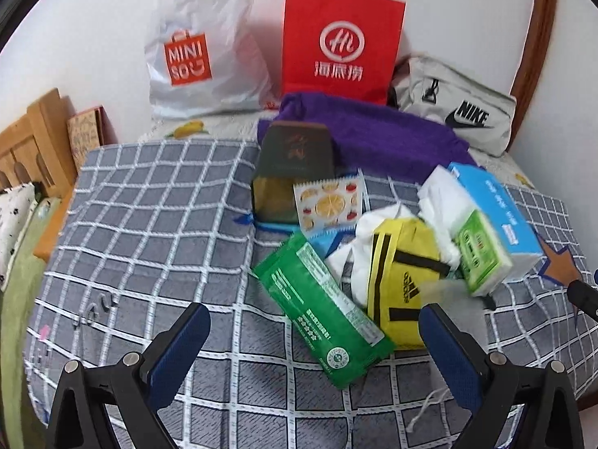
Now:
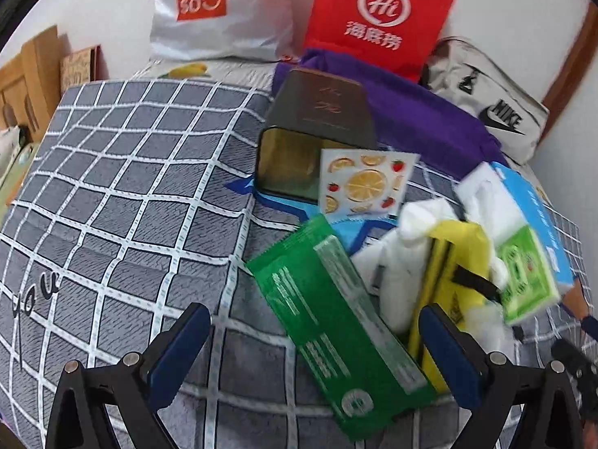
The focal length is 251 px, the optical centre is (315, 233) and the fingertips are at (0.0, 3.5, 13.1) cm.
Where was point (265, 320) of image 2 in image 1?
[269, 306]
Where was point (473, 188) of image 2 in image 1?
[426, 190]
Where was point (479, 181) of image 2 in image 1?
[429, 184]
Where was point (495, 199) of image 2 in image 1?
[442, 195]
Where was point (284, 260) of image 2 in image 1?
[278, 264]
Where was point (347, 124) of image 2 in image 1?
[311, 165]
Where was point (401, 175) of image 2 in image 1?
[356, 193]
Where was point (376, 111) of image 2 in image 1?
[339, 146]
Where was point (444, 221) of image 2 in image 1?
[384, 221]
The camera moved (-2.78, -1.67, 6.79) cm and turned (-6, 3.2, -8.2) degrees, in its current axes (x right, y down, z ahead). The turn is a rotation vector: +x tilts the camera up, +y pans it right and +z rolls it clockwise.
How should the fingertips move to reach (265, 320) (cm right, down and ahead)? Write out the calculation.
In image 1: (269, 306)
Lens distortion: small
Without the rotation = (269, 306) rotated by (6, -3.2, 8.2) degrees = (248, 271)
Shift in y = 271 - 320 = -49 px
Pixels from centre = 271 - 233 = 38 px
Depth = (focal length × move down - pixels from centre × move ahead) / shift = (251 × (-1.67) - 38 × 6.79) / (-49) = (-419.17 - 258.02) / (-49) = -677.19 / (-49) = 13.8 cm
Right of the camera ≈ -2.9 cm
Down from the camera ≈ 5.1 cm
From the fingertips = (right, down, depth) - fingertips = (-2.9, 5.1, 13.8) - (0.0, 3.5, 13.1) = (-2.9, 1.6, 0.7) cm
Would closing now pinch that exact spot? maybe
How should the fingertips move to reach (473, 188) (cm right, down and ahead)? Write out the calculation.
In image 1: (426, 190)
Lens distortion: too large to triangulate
Estimated depth ≈ 21.5 cm
Right of the camera ≈ 16.1 cm
Down from the camera ≈ -4.6 cm
From the fingertips = (right, down, depth) - fingertips = (16.1, -4.6, 21.5) - (0.0, 3.5, 13.1) = (16.1, -8.1, 8.4) cm
Would closing now pinch that exact spot? no
